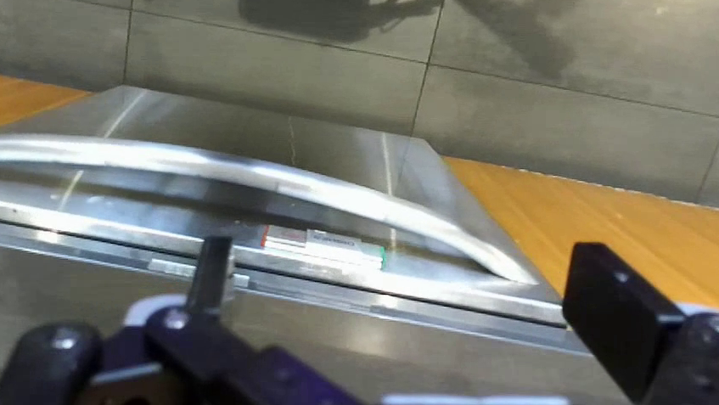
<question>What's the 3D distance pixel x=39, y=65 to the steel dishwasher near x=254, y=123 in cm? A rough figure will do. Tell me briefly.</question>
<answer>Estimated: 49 centimetres.</answer>
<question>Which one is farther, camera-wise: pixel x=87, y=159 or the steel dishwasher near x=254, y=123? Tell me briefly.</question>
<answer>The steel dishwasher near x=254, y=123 is the farther one.</answer>
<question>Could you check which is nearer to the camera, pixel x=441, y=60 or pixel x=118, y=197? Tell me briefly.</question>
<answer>Pixel x=118, y=197, it seems.</answer>
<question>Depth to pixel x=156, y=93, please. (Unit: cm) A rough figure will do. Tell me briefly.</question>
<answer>Estimated at 119 centimetres.</answer>
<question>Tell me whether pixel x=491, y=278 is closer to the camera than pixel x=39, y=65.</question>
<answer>yep</answer>
